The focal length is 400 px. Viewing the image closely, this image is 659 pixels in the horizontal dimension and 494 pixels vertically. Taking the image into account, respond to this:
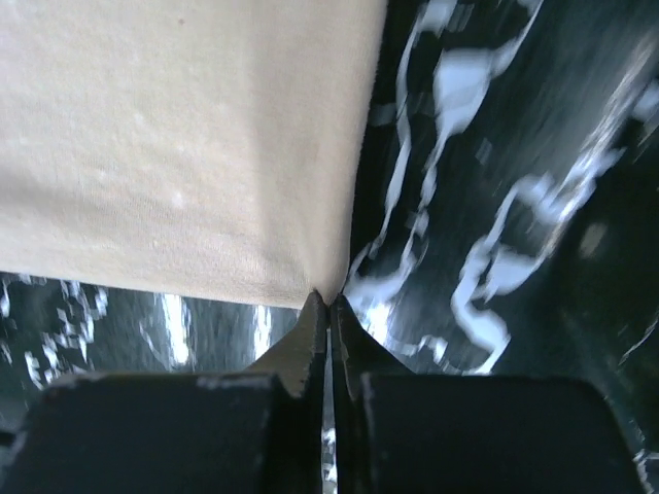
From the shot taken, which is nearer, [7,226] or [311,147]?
[311,147]

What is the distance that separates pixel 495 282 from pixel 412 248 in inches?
1.22

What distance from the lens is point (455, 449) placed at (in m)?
0.031

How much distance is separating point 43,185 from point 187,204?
0.052 metres

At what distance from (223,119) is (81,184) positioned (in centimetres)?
5.8

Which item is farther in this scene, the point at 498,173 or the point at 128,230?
the point at 128,230

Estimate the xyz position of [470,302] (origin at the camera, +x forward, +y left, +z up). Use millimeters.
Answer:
(144, -49, -18)

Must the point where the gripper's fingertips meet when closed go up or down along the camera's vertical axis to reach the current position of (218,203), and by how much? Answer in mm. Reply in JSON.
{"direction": "up", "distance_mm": 35}

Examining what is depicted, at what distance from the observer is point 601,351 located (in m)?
0.145

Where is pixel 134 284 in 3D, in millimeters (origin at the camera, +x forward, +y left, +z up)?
(161, 80, -13)

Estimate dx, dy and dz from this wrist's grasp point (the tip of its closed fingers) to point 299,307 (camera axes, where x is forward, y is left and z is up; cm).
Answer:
(0.5, 1.1, -0.2)

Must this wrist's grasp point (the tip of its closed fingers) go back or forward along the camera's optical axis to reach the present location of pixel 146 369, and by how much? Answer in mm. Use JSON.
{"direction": "forward", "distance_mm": 59}

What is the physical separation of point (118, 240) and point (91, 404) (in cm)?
12.8

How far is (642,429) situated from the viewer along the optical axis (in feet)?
0.536

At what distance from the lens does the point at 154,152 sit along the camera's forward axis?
0.126 m

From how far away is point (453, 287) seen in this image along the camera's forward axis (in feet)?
0.464

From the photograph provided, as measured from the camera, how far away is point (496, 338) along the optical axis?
0.494ft

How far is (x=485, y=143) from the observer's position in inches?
4.41

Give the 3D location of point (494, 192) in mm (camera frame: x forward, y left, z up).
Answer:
(119, -48, 17)

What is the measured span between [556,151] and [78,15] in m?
0.136

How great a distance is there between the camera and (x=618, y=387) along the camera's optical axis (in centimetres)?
15.3

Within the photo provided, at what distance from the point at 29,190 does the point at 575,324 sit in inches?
7.75

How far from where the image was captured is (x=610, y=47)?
3.70 inches

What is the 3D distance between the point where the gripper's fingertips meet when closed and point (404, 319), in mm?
30

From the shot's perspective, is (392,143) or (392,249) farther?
(392,249)
